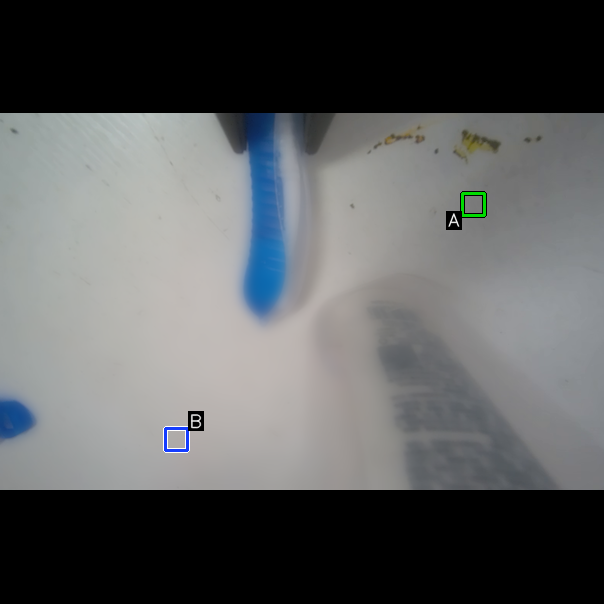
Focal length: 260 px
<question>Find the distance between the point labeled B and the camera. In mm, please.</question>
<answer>The point labeled B appears at a camera distance of 182 mm.</answer>
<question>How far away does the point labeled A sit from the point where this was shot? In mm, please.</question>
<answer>The photo places the point labeled A at a depth of 106 mm.</answer>
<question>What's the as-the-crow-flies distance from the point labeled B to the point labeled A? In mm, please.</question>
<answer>The vector from the point labeled B to the point labeled A has a length of 217 mm.</answer>
